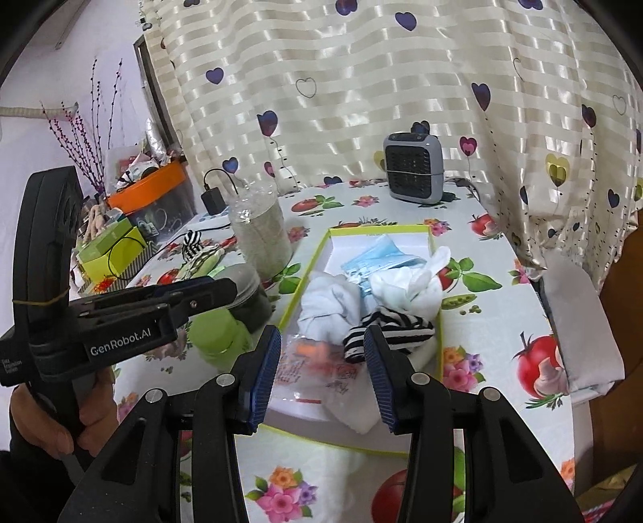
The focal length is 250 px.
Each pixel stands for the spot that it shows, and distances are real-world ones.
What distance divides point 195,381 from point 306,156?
1.767 feet

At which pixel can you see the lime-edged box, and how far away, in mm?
[435, 361], 180 mm

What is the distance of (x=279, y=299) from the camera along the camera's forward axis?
0.326m

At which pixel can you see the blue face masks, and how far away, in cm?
(377,258), 26.4 cm

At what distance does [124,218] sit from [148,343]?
73.3 cm

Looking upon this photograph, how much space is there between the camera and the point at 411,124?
1.512 feet

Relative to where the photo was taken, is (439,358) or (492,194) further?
(492,194)

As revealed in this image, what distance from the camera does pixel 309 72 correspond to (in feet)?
1.378

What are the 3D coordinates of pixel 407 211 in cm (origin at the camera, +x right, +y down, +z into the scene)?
(16.2, -10.8, 43.1)

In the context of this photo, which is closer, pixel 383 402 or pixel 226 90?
pixel 383 402

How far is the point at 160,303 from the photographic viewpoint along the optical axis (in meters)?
0.106

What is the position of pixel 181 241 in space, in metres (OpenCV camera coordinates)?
(-0.391, -0.081, 0.617)

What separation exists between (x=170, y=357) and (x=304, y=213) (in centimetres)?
38.5

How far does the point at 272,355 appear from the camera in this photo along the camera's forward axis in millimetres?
100

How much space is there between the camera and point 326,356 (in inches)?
8.22

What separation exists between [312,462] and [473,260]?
299 millimetres

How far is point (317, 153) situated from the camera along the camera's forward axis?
0.559 meters

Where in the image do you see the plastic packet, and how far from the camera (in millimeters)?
(318, 369), 199 millimeters

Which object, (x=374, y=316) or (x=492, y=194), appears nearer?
(x=374, y=316)

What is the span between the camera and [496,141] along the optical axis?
372mm
